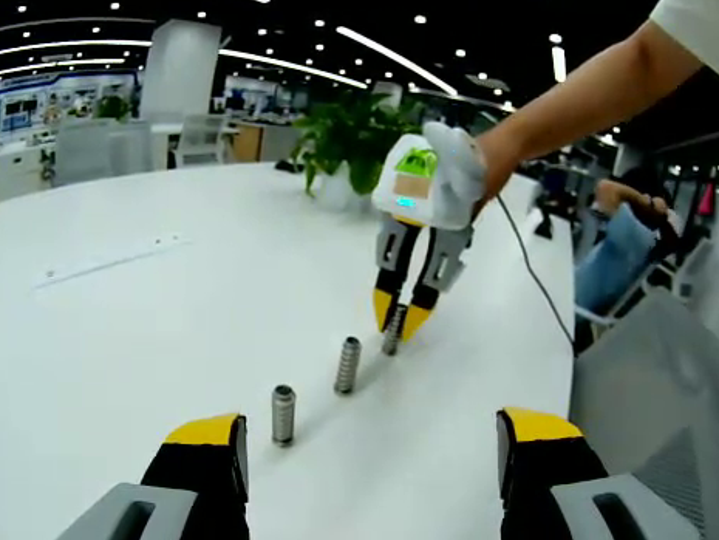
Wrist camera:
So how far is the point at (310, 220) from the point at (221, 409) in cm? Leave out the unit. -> 51.5
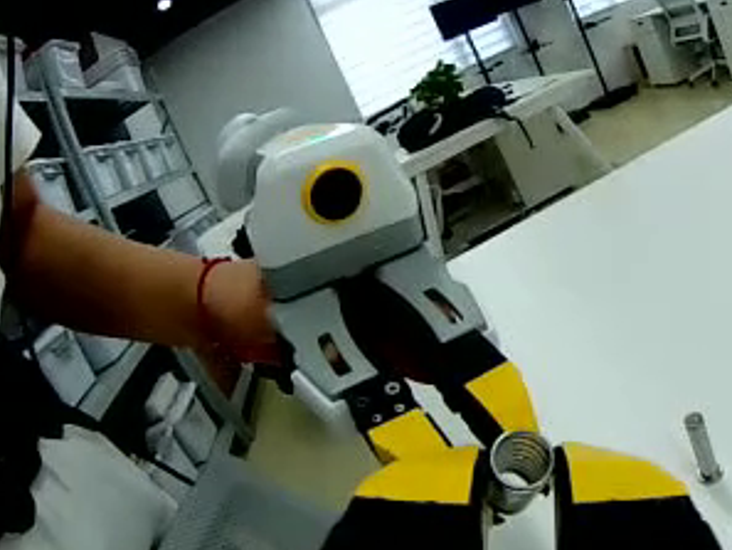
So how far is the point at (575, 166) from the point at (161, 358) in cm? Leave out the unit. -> 259.7
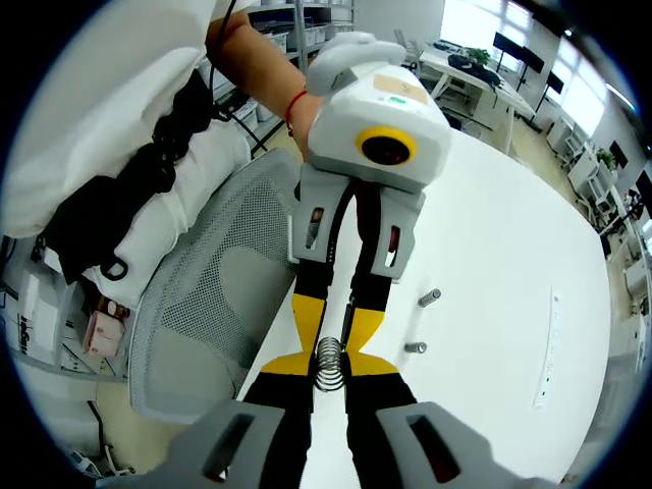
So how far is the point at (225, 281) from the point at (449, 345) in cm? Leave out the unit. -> 37.5
